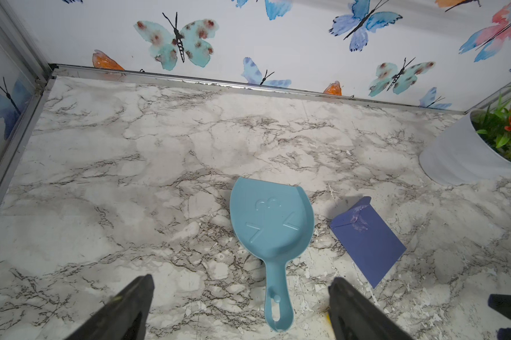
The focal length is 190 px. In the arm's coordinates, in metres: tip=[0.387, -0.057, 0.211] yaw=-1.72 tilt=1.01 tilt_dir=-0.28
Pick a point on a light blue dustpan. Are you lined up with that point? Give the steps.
Light blue dustpan: at (270, 208)
Going straight down, the gripper lands at: (209, 290)
Error right in the picture ≈ 0.095 m
Error up in the picture ≈ 0.113 m
Picture right, in the arm's axes = (cos(yaw), sin(yaw)) = (cos(-1.72), sin(-1.72)) = (-0.149, -0.989)
Picture up, in the arm's axes = (-sin(yaw), cos(yaw)) = (0.989, -0.149)
Move = error right × picture right + error up × picture up = 0.095 × (-0.149, -0.989) + 0.113 × (0.989, -0.149) = (0.098, -0.111) m
New position = tip + move = (0.387, -0.057) + (0.098, -0.111) = (0.485, -0.168) m
Length of the move = √(0.098² + (-0.111)²) = 0.148 m
Lined up (within 0.02 m)? 0.148 ≥ 0.02, so no
